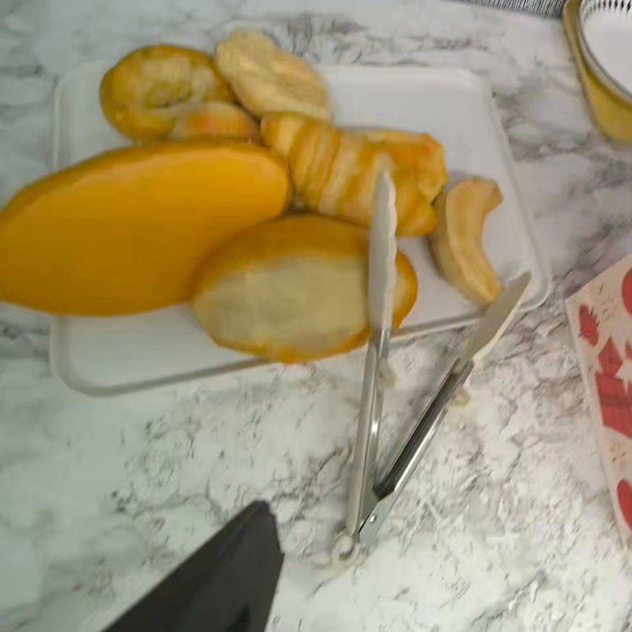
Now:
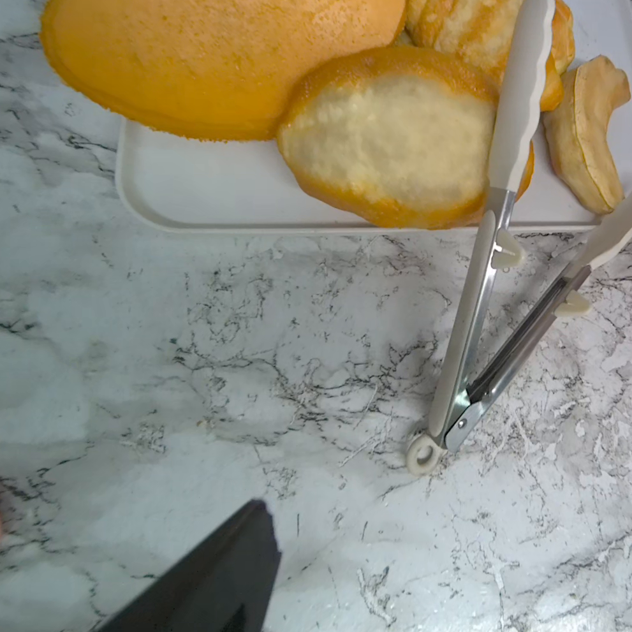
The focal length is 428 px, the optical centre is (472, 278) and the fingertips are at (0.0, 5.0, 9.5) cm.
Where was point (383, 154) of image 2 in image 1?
[277, 316]
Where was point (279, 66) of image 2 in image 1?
[184, 252]
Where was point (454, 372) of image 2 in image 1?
[360, 478]
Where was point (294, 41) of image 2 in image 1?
[194, 232]
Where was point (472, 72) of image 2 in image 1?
[347, 231]
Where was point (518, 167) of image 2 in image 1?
[387, 311]
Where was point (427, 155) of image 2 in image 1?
[315, 309]
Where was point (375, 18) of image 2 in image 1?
[262, 202]
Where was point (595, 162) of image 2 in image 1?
[472, 268]
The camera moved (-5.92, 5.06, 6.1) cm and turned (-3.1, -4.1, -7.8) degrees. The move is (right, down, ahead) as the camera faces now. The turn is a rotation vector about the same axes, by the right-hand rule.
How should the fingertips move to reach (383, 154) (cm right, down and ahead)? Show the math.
Match in image 1: (277, 316)
Lens distortion: small, but non-square pixels can throw off triangulation
Depth ~ 21.8 cm
Right of the camera ~ -4.5 cm
Down from the camera ~ -5.9 cm
Offset = (right, down, depth) - fingertips = (-4.5, -5.9, 21.8) - (0.0, 5.0, 9.5) = (-4.5, -10.9, 12.3) cm
Would the fingertips close on that exact spot? no
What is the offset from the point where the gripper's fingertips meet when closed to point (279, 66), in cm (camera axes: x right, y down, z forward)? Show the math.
Match in image 1: (184, 252)
Lens distortion: small, but non-square pixels can throw off triangulation
Depth ~ 23.3 cm
Right of the camera ~ -10.6 cm
Down from the camera ~ -10.8 cm
Offset = (right, down, depth) - fingertips = (-10.6, -10.8, 23.3) - (0.0, 5.0, 9.5) = (-10.6, -15.8, 13.8) cm
Would the fingertips close on that exact spot? no
